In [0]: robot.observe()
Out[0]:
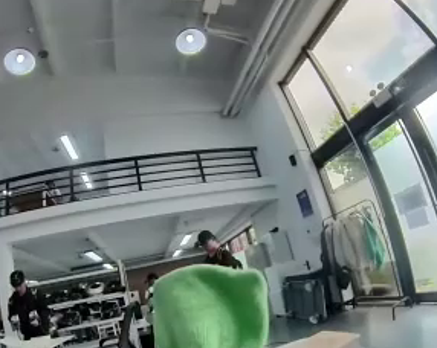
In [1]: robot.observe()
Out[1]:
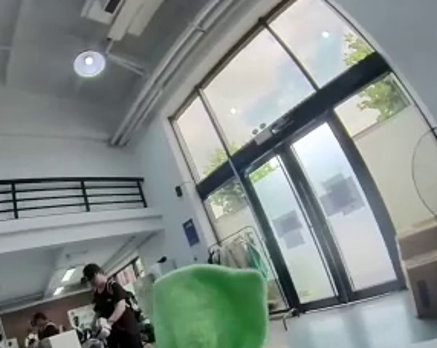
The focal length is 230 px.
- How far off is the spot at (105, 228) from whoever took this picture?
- 3.67m.
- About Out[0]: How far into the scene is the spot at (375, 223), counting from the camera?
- It's about 2.71m away.
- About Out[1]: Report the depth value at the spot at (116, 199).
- Looks like 4.40m.
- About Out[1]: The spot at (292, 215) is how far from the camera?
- It's roughly 3.19m from the lens.
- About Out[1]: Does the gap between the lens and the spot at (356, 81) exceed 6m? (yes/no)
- No
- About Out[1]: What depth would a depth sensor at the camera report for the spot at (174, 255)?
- About 4.22m.
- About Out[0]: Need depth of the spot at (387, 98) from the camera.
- It's about 2.71m away.
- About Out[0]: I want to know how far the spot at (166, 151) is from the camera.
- It's 4.72m away.
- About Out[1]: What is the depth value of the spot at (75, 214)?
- Maybe 3.34m.
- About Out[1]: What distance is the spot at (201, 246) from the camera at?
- Looks like 3.80m.
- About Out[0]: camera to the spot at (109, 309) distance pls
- The spot at (109, 309) sits about 3.21m away.
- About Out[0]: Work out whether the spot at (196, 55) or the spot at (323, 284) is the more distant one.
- The spot at (196, 55) is the more distant one.
